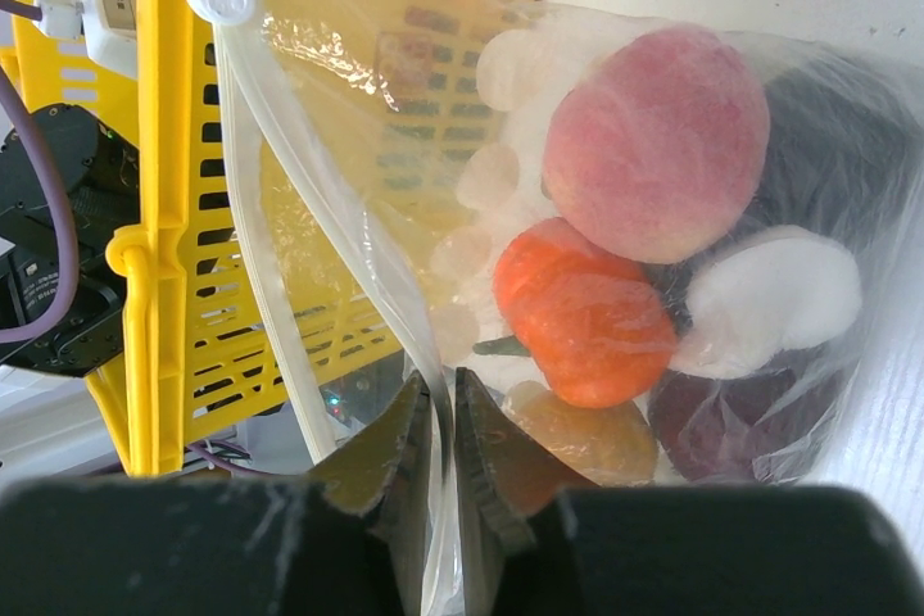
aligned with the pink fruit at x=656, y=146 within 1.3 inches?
No.
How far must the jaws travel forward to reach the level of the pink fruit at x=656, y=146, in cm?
About 8.1 centimetres.
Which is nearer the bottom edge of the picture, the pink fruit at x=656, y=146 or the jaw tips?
The jaw tips.
